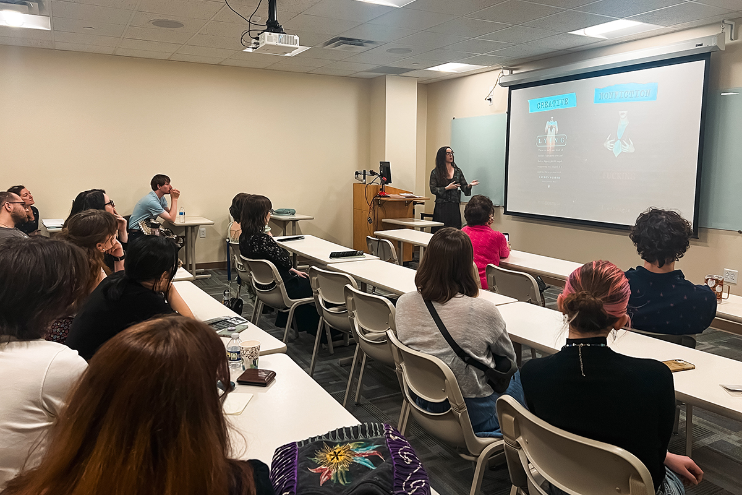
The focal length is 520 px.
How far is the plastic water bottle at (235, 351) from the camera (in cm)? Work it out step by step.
Edge pixels: (232, 333), (236, 369)
Physical span ≈ 14.8 cm
Span in the image = √((236 - 232)² + (369 - 333)²) = 36 px
Distance = focal length × physical span / span in the image = 520 × 14.8 / 36 = 213.8 cm
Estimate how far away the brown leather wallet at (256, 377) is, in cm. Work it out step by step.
Edge pixels: (240, 375), (273, 379)
Physical span ≈ 12.5 cm
Span in the image = √((273 - 240)² + (379 - 375)²) = 33 px
Distance = focal length × physical span / span in the image = 520 × 12.5 / 33 = 197.0 cm
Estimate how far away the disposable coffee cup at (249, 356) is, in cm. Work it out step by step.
Edge pixels: (250, 339), (250, 368)
Physical span ≈ 11.5 cm
Span in the image = 368 - 339 = 29 px
Distance = focal length × physical span / span in the image = 520 × 11.5 / 29 = 206.2 cm
